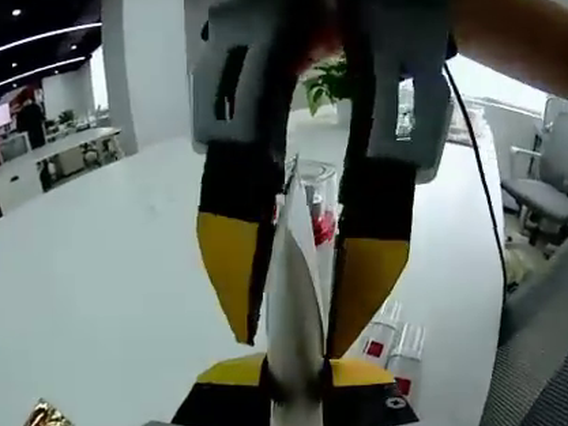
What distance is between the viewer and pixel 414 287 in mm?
309

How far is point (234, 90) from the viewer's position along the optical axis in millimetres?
87

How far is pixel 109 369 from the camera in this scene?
8.71 inches

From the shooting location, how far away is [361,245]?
8.1cm

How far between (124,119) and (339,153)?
250.8 cm

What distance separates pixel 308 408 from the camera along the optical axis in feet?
0.303

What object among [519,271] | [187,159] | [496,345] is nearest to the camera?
[496,345]

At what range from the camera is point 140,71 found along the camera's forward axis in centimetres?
224.7

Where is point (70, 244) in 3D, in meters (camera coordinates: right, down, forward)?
(-0.413, 0.056, 0.441)

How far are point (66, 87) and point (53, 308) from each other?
592.5 cm

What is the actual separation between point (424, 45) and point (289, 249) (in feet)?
0.258

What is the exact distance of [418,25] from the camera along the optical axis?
0.238 feet

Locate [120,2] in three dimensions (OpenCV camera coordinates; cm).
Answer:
(-153.9, -200.5, 183.1)

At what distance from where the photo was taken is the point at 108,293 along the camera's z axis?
1.068 feet

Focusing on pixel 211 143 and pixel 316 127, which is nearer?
pixel 211 143

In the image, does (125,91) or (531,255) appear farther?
(125,91)

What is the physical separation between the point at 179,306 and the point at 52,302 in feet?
0.701

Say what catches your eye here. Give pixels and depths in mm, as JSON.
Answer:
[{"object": "squeezed tube", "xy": [294, 328], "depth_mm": 87}, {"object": "white table", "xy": [111, 287], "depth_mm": 336}]
